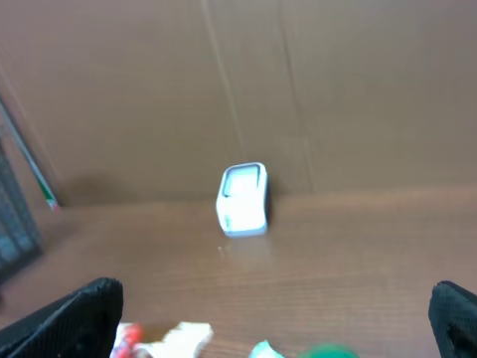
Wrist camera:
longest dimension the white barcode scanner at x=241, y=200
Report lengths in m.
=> 0.146 m
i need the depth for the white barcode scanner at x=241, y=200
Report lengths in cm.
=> 58.6 cm
